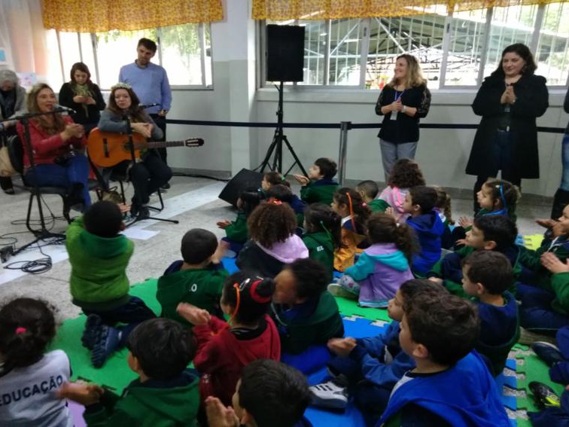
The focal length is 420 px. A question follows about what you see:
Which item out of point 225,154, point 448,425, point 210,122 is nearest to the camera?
point 448,425

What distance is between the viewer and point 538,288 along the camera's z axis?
7.38ft

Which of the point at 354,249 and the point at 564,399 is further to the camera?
the point at 354,249

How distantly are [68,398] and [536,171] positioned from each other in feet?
12.8

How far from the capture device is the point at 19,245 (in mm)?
3250

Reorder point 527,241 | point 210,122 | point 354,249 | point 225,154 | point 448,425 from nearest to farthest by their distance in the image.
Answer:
1. point 448,425
2. point 354,249
3. point 527,241
4. point 210,122
5. point 225,154

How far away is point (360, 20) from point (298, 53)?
3.07 feet

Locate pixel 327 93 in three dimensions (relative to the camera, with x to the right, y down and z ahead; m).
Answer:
(0.51, -1.46, 5.10)

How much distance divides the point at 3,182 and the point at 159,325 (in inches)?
193

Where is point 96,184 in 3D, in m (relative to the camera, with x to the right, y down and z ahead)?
(-1.61, -0.24, 3.56)

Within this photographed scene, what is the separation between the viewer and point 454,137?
467 centimetres

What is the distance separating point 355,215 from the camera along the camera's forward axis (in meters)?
2.69

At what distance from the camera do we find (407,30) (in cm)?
473

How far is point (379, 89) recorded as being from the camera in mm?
4931

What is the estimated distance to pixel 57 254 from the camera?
305cm

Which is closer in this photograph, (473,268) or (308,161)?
(473,268)

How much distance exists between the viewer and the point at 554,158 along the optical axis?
4347 millimetres

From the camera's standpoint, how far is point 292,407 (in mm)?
987

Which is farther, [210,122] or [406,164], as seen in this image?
[210,122]

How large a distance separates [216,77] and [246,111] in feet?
2.00

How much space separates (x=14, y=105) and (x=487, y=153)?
5.00m

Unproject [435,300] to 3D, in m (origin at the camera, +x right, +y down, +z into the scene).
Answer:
(0.41, 0.23, 1.14)

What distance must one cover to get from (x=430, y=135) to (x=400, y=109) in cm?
110
